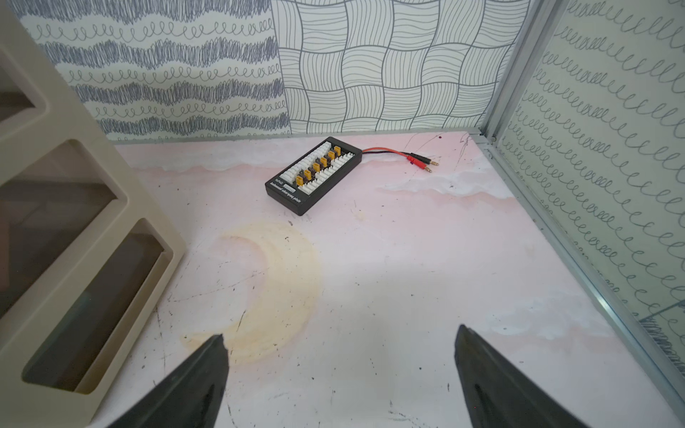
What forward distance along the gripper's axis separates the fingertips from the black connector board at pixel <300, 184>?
It's 24.8 centimetres.

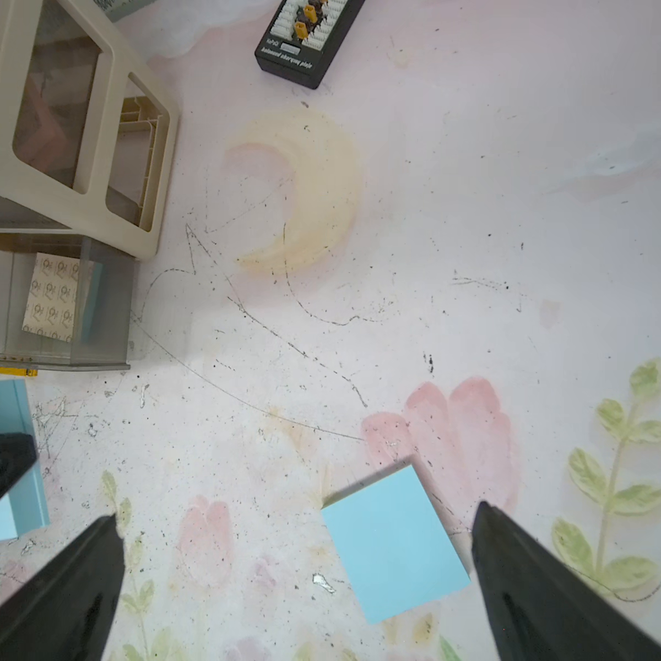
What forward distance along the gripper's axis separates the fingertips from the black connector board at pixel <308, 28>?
It's 35.2 centimetres.

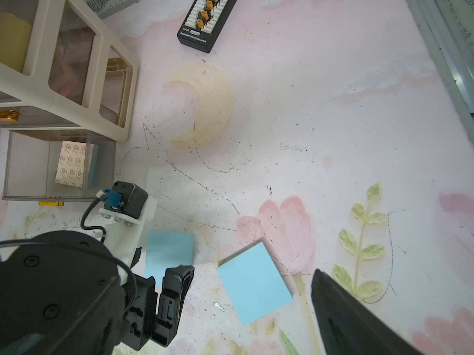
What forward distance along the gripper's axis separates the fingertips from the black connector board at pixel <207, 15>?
It's 37.1 centimetres.

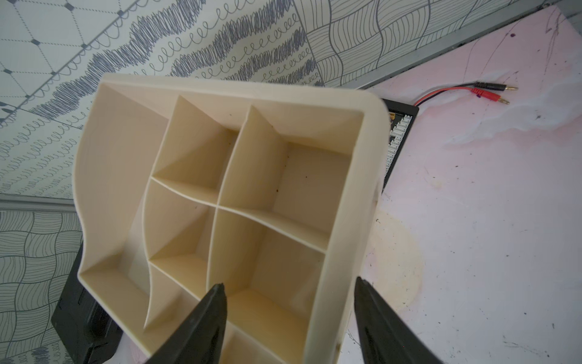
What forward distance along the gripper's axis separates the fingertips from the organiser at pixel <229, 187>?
It's 2.4 centimetres.

